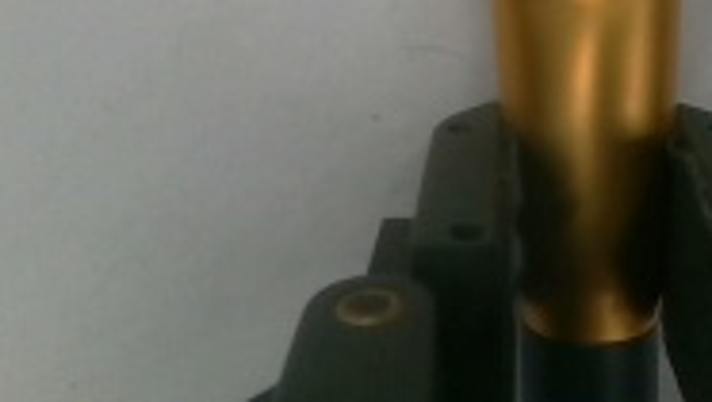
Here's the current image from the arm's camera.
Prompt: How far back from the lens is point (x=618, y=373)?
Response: 83 mm

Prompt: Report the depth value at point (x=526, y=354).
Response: 88 mm

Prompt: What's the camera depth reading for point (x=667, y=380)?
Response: 98 mm

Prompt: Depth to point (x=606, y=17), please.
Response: 73 mm

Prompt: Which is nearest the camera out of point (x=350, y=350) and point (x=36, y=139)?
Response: point (x=350, y=350)

